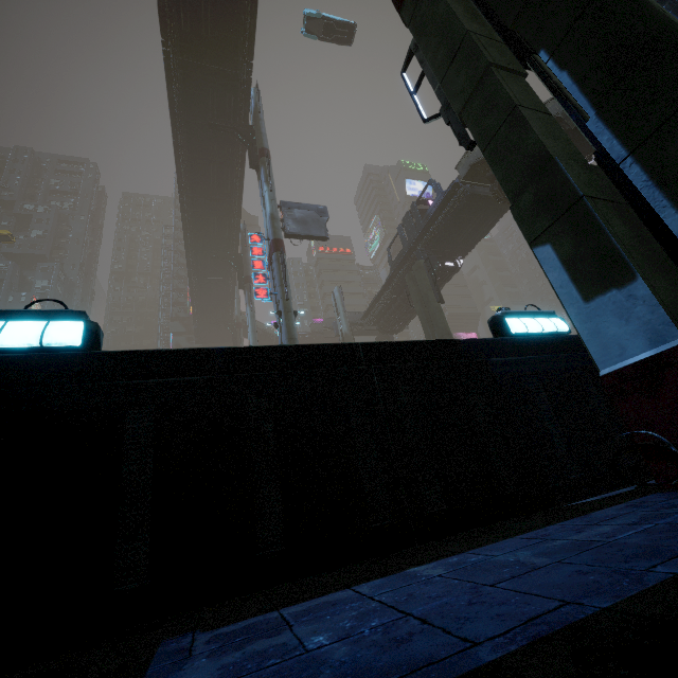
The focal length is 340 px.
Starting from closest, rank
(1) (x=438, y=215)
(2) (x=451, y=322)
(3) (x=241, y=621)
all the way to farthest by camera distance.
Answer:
(3) (x=241, y=621) < (1) (x=438, y=215) < (2) (x=451, y=322)

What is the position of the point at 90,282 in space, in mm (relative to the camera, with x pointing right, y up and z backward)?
(-49098, 11202, -67000)

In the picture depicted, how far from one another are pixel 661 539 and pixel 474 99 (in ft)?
19.2

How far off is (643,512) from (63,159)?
98601 mm

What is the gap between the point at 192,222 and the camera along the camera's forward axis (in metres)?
35.3

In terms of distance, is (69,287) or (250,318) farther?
(69,287)

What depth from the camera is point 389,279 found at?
1233 inches

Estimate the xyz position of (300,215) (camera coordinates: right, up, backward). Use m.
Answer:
(-2.89, 9.21, -25.30)

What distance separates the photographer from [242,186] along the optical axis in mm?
33531

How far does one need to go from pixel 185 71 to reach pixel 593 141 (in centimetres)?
2900

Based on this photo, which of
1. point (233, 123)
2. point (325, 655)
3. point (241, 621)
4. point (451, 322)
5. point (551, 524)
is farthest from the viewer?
point (451, 322)

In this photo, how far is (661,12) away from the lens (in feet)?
10.4

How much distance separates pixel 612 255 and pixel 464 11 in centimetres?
517

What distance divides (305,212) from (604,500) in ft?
83.7

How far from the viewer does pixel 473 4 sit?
6000 mm

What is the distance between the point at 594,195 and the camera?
376cm

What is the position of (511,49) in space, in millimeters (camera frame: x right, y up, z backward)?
(2603, 4380, -5125)

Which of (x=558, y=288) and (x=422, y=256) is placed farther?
(x=422, y=256)

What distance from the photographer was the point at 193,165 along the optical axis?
29.8 m

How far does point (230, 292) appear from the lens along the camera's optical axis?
47.6 metres

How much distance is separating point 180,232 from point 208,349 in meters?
74.6

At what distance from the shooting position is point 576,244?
3.75m

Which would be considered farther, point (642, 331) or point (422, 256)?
point (422, 256)
